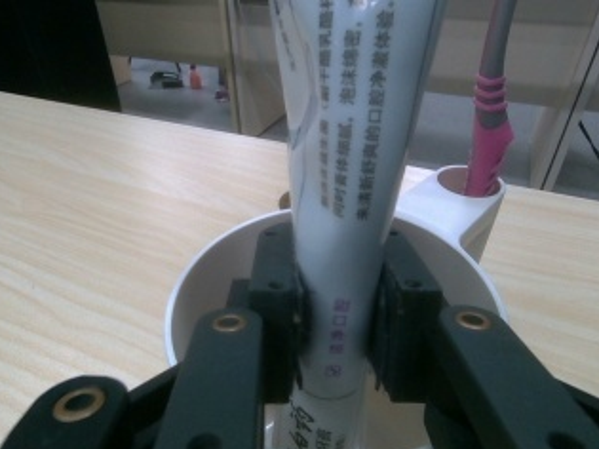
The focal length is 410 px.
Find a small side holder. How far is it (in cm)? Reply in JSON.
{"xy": [457, 215], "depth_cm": 11.7}
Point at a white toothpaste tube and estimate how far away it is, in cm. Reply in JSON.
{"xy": [356, 44], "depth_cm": 5.6}
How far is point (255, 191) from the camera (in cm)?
31.7
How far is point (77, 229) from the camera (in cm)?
28.6
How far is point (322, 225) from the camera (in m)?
0.07
